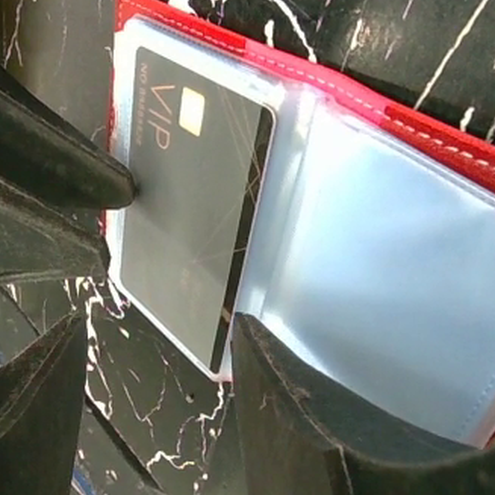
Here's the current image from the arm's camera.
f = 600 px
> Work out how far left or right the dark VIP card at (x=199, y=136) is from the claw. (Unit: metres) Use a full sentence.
The TCP must translate sideways to align with the dark VIP card at (x=199, y=136), by 0.011 m right.
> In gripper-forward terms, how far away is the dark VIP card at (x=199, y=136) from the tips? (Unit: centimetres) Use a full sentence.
Depth-wise, along the approach, the dark VIP card at (x=199, y=136) lies in front of the fingers by 4.3 cm.
